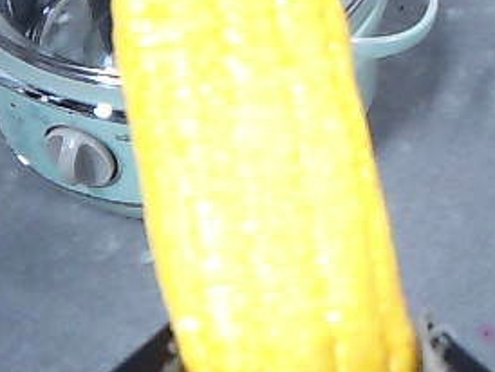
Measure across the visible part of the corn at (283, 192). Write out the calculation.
Physical size ~ 3.4 cm
Edges: (144, 216), (378, 177)
Apparent size = sqrt((378 - 144)**2 + (216 - 177)**2) = 237 px
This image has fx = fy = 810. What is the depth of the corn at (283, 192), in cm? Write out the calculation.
Depth = focal length * physical size / apparent size = 810 * 3.4 / 237 = 11.6 cm
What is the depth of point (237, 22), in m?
0.11
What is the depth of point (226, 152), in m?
0.11
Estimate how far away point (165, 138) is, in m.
0.11
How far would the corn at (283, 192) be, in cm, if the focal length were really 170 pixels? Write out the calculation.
Depth = focal length * physical size / apparent size = 170 * 3.4 / 237 = 2.4 cm
